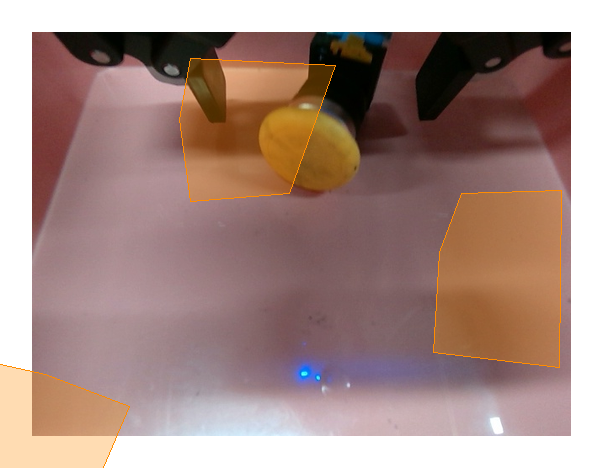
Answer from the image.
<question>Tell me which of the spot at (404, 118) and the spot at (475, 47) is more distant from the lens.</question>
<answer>Farther: the spot at (404, 118)</answer>
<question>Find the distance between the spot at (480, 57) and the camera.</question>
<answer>I'd estimate 10.3 cm.</answer>
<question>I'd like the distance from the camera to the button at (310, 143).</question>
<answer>About 11.3 cm.</answer>
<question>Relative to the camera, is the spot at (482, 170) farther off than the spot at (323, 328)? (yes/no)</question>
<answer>yes</answer>
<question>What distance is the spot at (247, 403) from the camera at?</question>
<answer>Depth: 10.2 cm.</answer>
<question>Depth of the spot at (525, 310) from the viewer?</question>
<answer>Somewhere near 11.9 cm.</answer>
